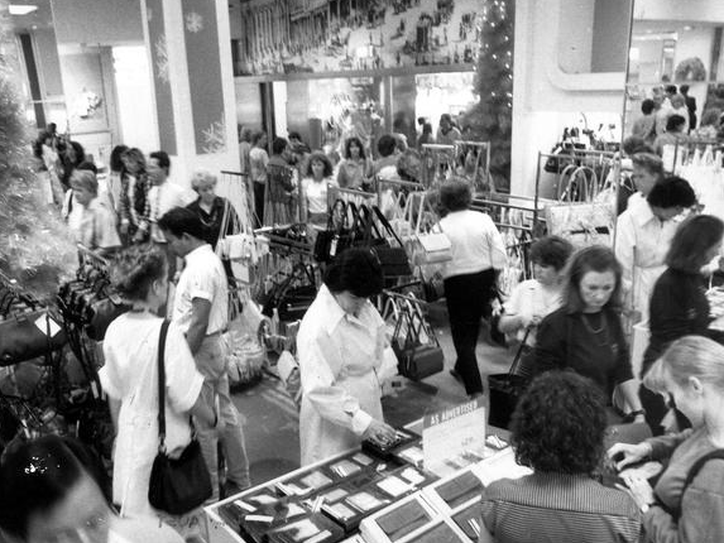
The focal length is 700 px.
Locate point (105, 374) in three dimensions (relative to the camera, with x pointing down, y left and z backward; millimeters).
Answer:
(427, 1062, -2884)

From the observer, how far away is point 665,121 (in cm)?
400

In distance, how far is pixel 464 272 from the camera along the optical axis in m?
4.72

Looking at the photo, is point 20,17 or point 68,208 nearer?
point 68,208

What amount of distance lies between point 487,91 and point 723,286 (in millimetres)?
5886

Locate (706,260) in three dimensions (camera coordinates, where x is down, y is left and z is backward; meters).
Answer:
(-0.05, -1.58, -3.18)

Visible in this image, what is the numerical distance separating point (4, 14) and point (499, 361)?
4454 mm

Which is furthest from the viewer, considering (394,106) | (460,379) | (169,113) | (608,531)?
(394,106)

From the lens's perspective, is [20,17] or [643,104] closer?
[643,104]

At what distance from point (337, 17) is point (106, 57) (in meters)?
4.49

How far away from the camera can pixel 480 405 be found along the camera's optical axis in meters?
2.62

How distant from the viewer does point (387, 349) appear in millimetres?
3249

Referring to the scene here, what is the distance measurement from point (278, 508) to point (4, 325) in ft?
6.43

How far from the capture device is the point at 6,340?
3467 millimetres

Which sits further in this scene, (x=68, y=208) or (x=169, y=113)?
(x=169, y=113)

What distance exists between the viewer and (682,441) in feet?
7.18

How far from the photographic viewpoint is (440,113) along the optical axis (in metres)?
11.6

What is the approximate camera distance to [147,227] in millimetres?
5886

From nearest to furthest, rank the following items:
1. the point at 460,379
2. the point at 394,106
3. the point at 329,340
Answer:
the point at 329,340 → the point at 460,379 → the point at 394,106

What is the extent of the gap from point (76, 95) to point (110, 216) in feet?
21.6

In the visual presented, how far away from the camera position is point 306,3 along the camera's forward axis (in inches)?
557

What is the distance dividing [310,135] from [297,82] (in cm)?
128

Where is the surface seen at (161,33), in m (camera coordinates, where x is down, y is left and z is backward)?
(-2.56, 2.16, -7.52)
